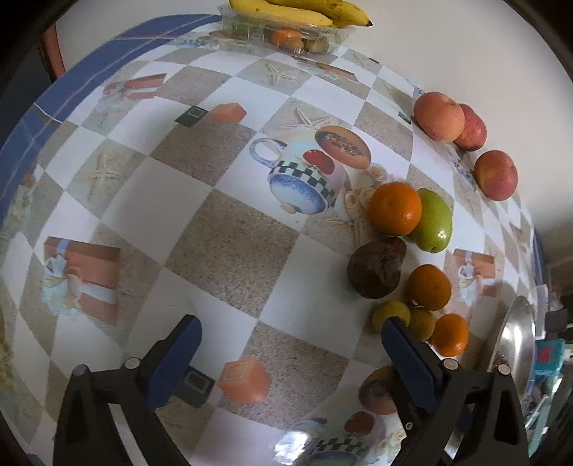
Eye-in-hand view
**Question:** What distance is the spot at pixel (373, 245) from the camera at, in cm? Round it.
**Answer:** 13 centimetres

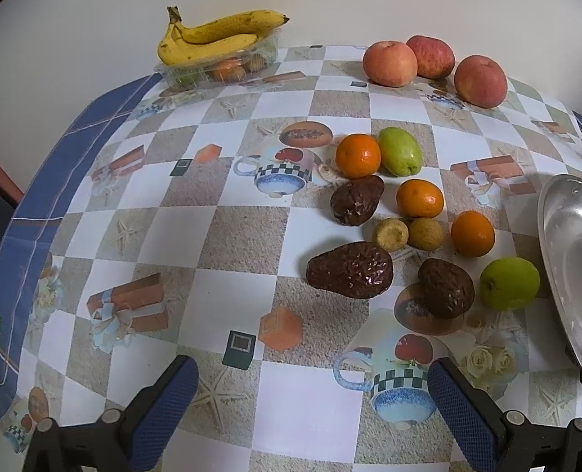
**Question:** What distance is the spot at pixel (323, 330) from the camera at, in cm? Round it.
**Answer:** 17 centimetres

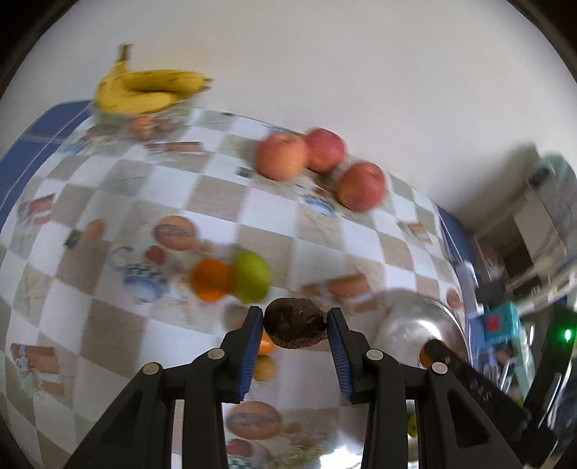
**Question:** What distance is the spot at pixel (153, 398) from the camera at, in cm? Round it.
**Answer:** 5 centimetres

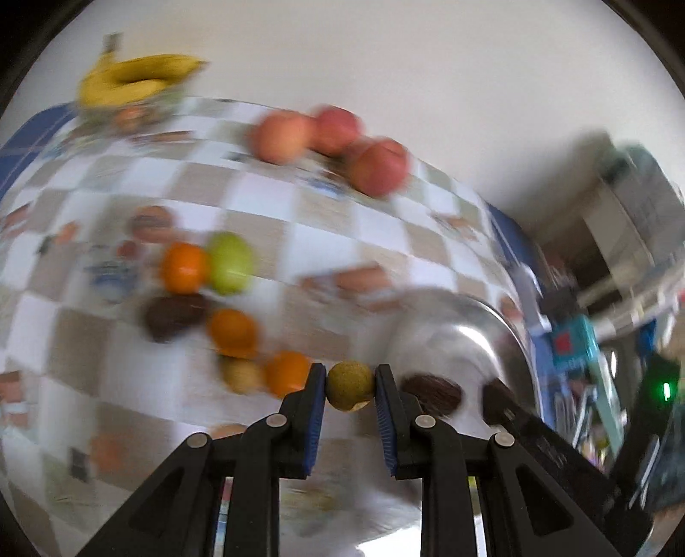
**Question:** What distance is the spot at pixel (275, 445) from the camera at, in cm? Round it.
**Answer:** 7 centimetres

